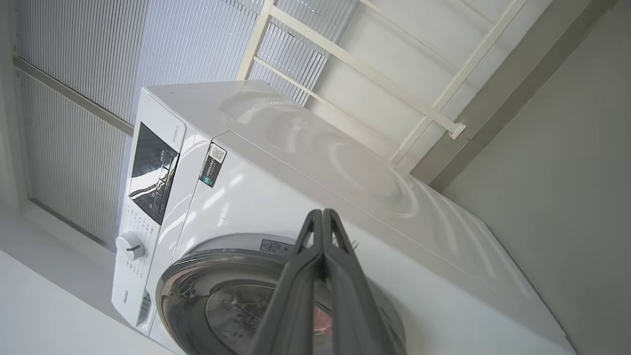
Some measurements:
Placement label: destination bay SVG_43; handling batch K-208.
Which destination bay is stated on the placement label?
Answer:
SVG_43
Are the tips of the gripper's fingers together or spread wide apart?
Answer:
Close together
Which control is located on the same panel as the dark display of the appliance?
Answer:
A round knob is on the same panel as the dark display.
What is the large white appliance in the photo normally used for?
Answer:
It is normally used for washing laundry.
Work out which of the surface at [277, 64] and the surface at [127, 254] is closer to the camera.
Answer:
surface at [127, 254]
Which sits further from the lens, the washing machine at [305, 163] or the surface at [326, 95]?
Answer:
surface at [326, 95]
